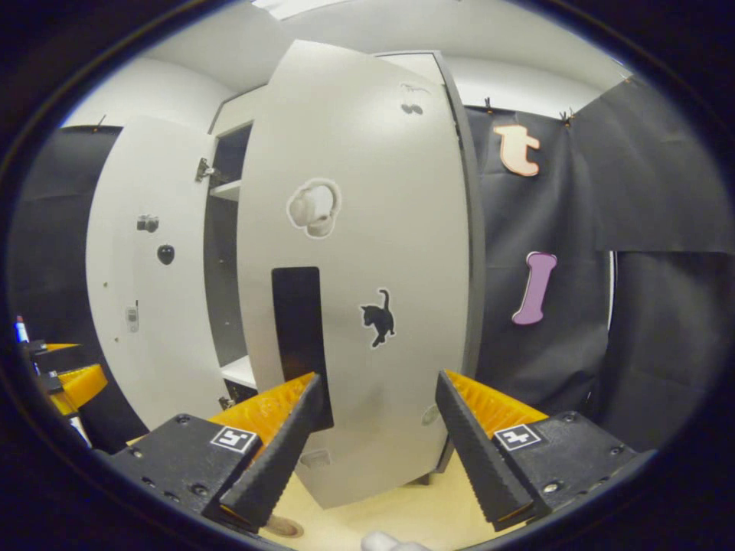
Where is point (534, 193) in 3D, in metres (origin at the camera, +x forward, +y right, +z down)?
(0.722, 0.629, -0.356)

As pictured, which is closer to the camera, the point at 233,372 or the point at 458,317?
the point at 458,317

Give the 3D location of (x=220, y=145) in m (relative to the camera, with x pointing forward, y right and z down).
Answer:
(0.404, -0.334, -0.335)

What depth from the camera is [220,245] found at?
1.563 feet

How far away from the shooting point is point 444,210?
0.269 metres

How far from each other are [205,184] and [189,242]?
0.141 metres

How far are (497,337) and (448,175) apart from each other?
75.6 centimetres

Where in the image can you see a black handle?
(299,337)

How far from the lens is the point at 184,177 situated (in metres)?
0.335

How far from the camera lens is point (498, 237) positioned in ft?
2.535

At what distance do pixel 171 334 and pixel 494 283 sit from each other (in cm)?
93.5

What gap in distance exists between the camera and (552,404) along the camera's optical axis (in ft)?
2.295

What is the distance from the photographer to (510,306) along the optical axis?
2.535ft

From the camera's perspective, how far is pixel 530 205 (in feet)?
2.396

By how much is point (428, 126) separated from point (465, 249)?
0.190m

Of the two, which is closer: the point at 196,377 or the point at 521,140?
the point at 196,377

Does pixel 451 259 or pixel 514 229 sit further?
pixel 514 229

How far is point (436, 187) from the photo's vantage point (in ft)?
0.864
